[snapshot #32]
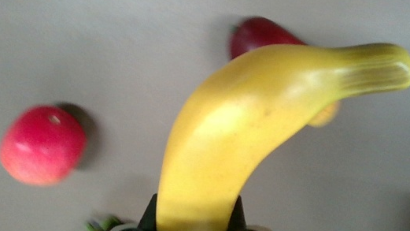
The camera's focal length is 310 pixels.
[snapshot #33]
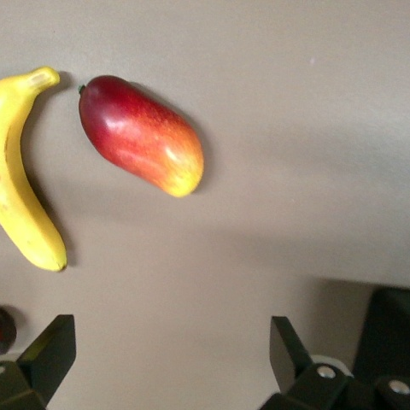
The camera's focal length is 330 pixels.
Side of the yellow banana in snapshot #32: right.
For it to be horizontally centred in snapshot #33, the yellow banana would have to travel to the right.
